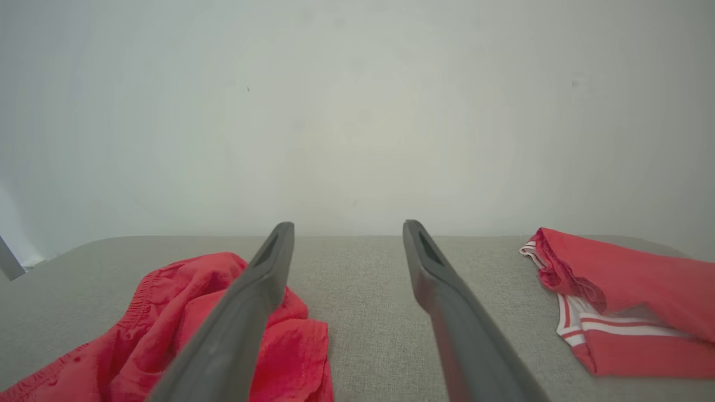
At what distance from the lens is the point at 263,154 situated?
584 millimetres

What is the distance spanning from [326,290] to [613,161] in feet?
1.808

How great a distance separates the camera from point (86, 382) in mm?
174

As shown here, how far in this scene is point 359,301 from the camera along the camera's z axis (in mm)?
296

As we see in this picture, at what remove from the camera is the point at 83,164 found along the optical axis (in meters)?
0.673

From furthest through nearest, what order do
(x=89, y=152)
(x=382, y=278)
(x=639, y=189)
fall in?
(x=89, y=152), (x=639, y=189), (x=382, y=278)

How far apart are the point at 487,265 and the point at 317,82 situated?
0.430m

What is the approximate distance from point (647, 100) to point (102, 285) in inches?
34.31

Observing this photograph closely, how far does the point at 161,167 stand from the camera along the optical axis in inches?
25.09

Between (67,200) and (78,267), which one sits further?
(67,200)

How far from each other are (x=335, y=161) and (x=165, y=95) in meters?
0.392

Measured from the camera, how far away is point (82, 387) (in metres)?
0.171

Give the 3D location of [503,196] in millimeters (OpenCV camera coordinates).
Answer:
(284, -52, 534)

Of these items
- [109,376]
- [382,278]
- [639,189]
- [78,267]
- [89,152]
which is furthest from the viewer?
[89,152]

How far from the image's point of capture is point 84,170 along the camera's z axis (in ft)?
2.224

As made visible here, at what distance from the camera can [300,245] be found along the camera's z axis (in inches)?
17.08

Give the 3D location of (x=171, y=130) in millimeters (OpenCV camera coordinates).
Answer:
(-415, -204, 597)

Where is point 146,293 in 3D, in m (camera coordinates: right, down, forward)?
(-0.218, 0.073, 0.274)

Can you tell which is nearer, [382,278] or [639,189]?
[382,278]

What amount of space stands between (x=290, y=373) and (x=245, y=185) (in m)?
0.504

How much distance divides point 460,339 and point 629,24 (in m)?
0.612

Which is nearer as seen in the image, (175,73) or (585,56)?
(585,56)

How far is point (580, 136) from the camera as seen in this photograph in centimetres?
47.0
